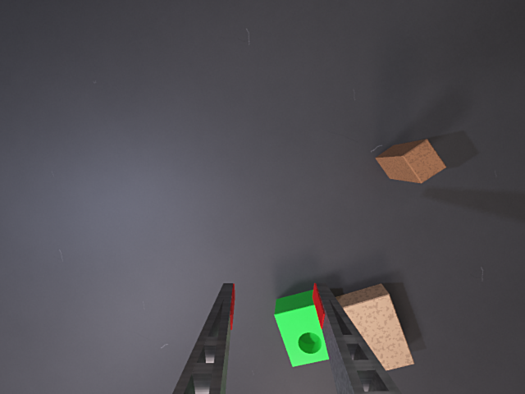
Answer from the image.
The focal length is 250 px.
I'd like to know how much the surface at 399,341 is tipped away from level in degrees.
~0 deg
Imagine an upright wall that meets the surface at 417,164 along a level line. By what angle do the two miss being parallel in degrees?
~90 deg
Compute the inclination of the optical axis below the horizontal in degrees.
~80 deg
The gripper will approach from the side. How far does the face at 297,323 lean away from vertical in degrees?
~90 deg
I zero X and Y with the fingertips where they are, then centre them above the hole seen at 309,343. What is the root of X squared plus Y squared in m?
~0.132 meters
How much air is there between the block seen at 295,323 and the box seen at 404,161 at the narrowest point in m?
~0.144 meters
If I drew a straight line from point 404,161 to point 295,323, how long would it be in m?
~0.188 meters
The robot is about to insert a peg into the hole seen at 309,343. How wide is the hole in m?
~0.025 meters
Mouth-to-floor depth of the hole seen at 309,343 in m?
~0.015 meters
